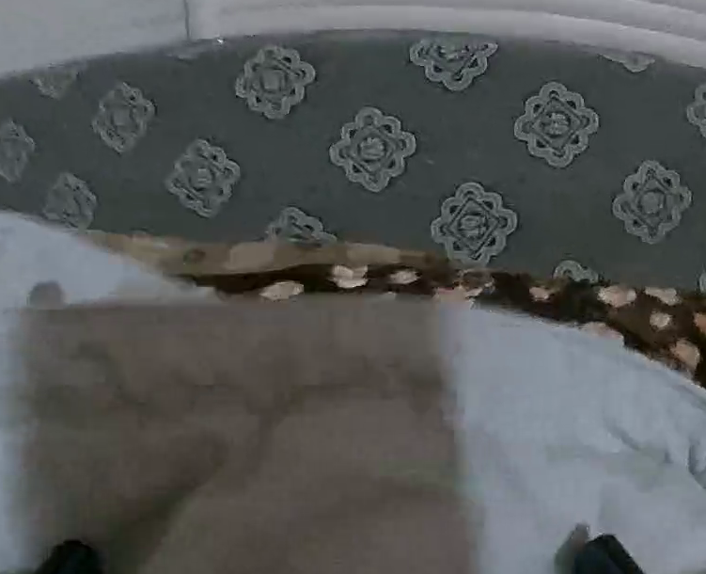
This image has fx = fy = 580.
I'm checking: the spot at pixel <164, 18> further than 1 m from the camera?
(a) Yes
(b) No
(b) No
I'm checking: the spot at pixel <658, 190> further than 1 m from the camera?
(a) No
(b) Yes
(a) No
I'm checking: the spot at pixel <600, 129> further than 0.67 m from the camera?
(a) No
(b) Yes
(a) No
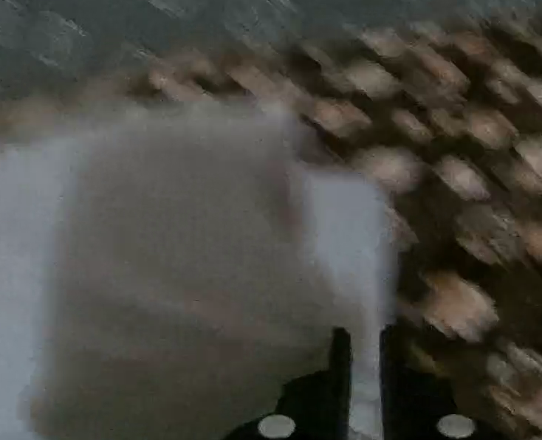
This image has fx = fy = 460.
I'm checking: the spot at pixel <483, 181> further than 0.14 m from the camera?
(a) No
(b) Yes
(b) Yes
I'm checking: the spot at pixel <18, 69> further than 0.2 m from the camera?
(a) Yes
(b) No
(a) Yes
I'm checking: the spot at pixel <436, 350> further than 0.4 m from the camera?
(a) No
(b) Yes
(a) No
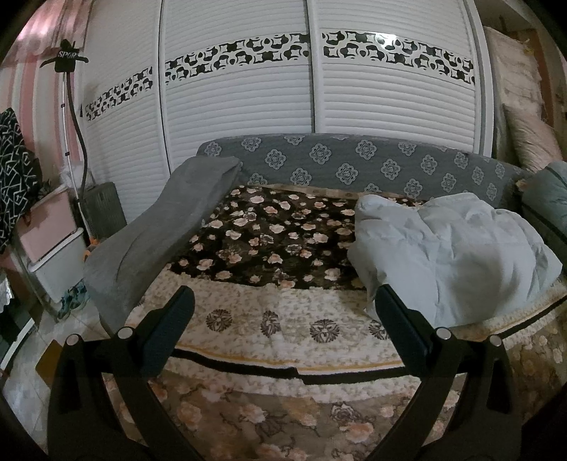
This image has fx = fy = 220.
I'm checking: the spot at pixel <113, 250> further than 1.1 m from the camera?
(a) No
(b) Yes
(a) No
I'm checking: the spot at pixel <326, 281> further than 0.2 m from the camera?
(a) Yes
(b) No
(a) Yes
I'm checking: the spot at pixel <400, 92> further than 0.48 m from the camera?
(a) Yes
(b) No
(a) Yes
